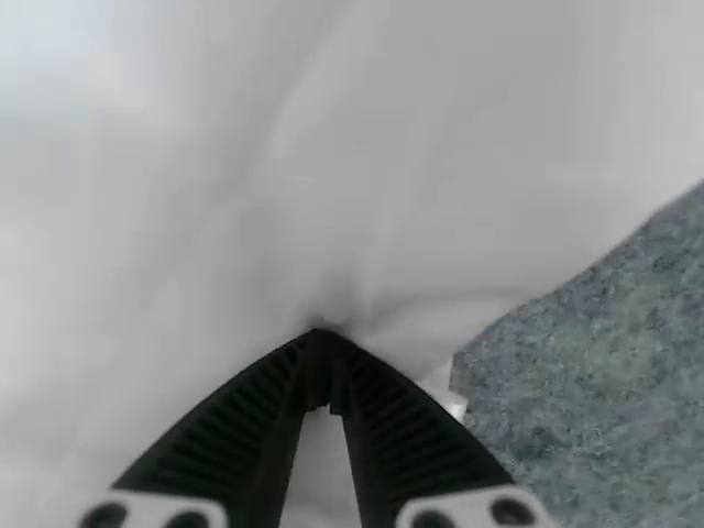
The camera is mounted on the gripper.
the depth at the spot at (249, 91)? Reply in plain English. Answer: 113 millimetres, roughly.
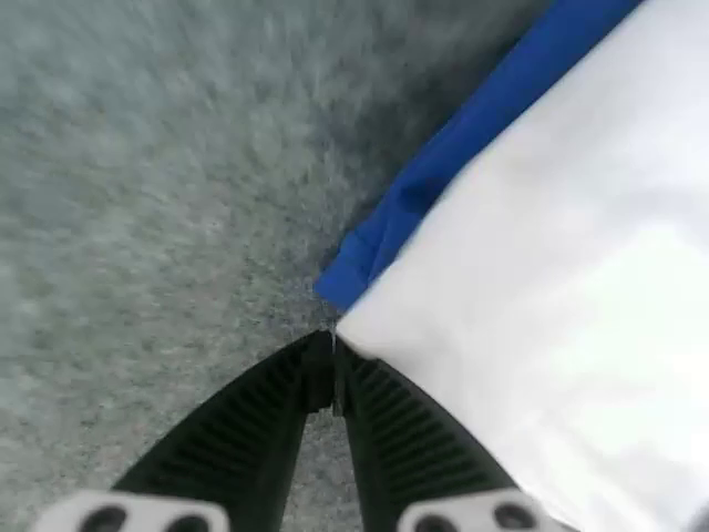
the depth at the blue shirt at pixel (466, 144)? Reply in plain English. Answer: 135 millimetres, roughly.
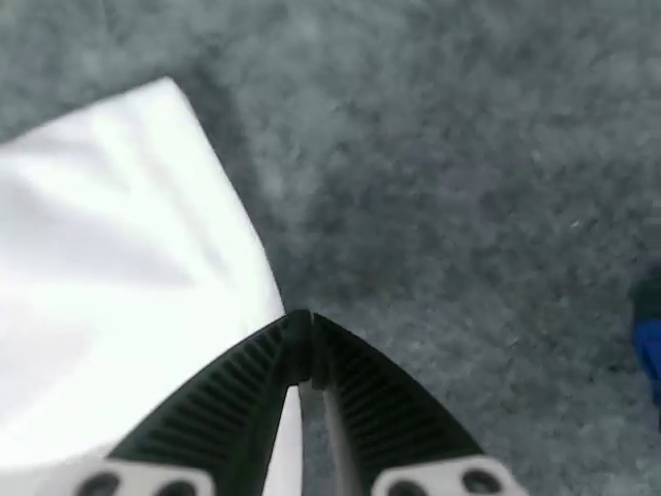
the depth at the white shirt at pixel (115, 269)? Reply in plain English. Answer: 122 millimetres, roughly.
